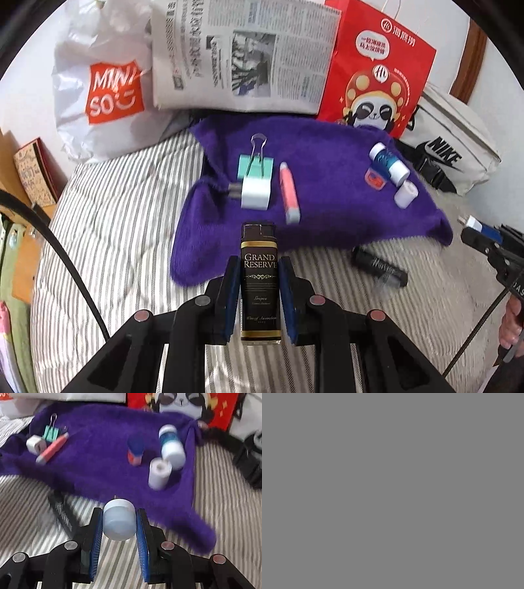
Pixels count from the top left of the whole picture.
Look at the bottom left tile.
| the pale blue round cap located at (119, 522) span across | 0.02 m |
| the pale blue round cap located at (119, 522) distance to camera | 0.10 m |
